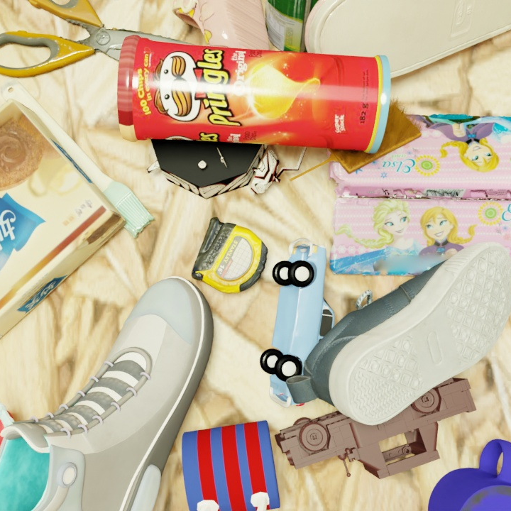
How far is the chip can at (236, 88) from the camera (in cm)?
54.7
